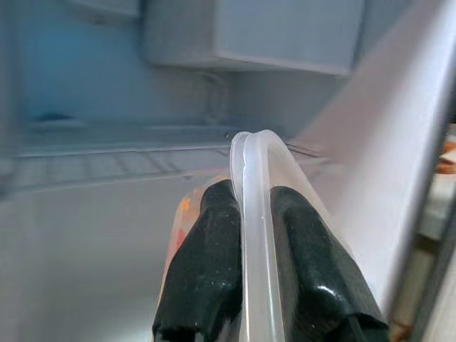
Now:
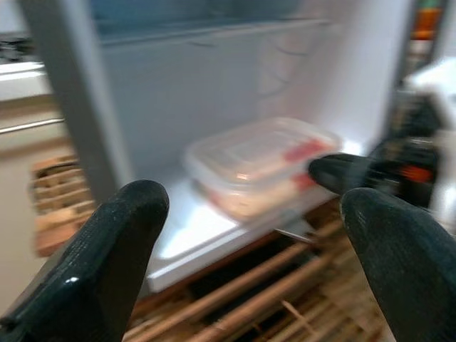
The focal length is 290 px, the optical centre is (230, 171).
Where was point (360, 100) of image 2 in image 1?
[371, 263]
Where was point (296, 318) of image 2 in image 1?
out of view
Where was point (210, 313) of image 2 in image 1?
out of view
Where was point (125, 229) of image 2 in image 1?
on the gripper
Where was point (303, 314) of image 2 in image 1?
out of view
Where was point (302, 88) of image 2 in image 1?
hidden
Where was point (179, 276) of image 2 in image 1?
out of view
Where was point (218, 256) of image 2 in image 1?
out of view
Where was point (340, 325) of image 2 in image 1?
out of view
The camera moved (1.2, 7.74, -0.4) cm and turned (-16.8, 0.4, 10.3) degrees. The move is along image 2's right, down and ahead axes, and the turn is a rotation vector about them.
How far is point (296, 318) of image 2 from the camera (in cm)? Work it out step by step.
Same point in image 1: out of view, so can't triangulate
Depth ≈ 47.6 cm
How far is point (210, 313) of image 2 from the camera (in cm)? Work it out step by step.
Same point in image 1: out of view, so can't triangulate
Depth ≈ 28.5 cm
